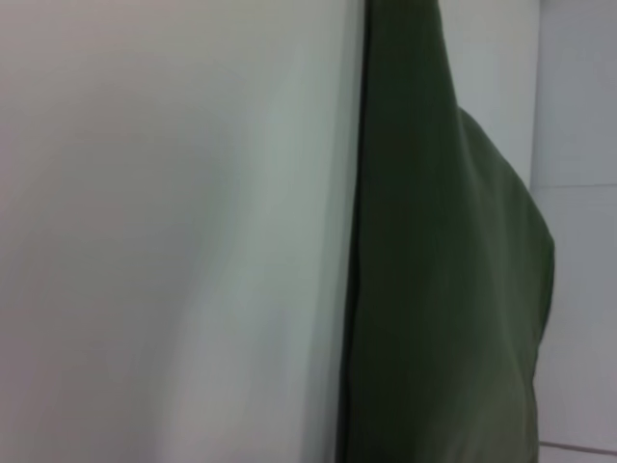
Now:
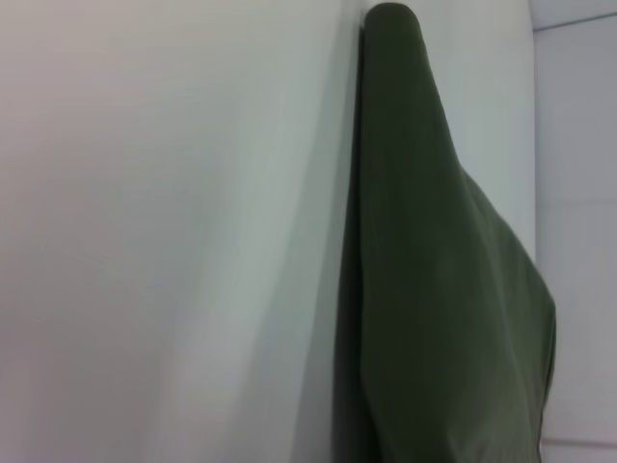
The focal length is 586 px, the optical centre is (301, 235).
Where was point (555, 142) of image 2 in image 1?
[556, 124]
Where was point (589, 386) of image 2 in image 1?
[574, 386]
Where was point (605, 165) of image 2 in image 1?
[608, 151]
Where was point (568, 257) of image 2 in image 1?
[561, 247]
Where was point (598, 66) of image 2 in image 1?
[607, 45]
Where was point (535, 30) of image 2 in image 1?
[543, 3]
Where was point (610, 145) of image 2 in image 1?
[615, 130]
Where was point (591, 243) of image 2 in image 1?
[587, 234]
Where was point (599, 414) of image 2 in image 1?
[582, 417]
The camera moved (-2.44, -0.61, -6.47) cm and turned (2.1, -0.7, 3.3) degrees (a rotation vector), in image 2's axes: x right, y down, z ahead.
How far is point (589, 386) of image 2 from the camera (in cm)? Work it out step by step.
In image 1: (574, 386)
Lens distortion: small
Without the rotation = (574, 386) rotated by (-2.1, 0.7, -3.3) degrees = (594, 394)
Parallax in y = 394 − 386 = 8 px, too small to triangulate
Depth ≈ 79.0 cm
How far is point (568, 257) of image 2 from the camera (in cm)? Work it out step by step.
In image 1: (561, 247)
Lens distortion: small
Without the rotation = (561, 247) rotated by (-2.1, 0.7, -3.3) degrees = (571, 253)
Parallax in y = 253 − 257 = -4 px, too small to triangulate
Depth ≈ 88.2 cm
